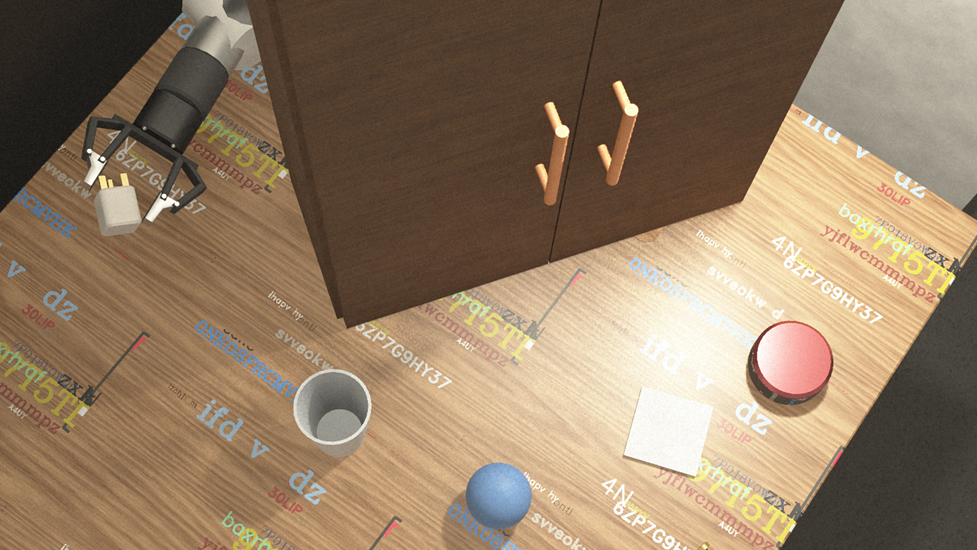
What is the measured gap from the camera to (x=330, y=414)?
1.515 metres

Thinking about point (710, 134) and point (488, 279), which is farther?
point (488, 279)

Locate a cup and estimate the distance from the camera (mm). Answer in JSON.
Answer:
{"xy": [333, 411], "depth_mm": 1516}

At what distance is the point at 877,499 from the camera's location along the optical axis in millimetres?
2183

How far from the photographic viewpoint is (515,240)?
1471mm

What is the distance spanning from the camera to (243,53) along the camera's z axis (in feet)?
5.182

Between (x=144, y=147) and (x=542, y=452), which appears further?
(x=144, y=147)

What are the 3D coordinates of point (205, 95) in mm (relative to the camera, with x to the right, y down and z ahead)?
(-297, -188, 1528)

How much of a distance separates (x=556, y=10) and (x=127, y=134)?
61.8cm

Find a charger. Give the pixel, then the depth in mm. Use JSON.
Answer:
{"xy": [117, 207], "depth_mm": 1459}

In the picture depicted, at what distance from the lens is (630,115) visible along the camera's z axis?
1.179 meters

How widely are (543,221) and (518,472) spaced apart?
0.827 feet

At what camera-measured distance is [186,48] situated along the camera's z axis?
1541 mm

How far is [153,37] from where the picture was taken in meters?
1.762

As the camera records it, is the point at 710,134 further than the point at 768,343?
No

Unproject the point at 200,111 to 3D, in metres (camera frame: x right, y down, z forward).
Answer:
(-0.303, -0.172, 1.529)

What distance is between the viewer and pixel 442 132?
1.169 meters

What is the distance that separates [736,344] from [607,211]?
211 mm

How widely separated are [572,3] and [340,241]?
0.370m
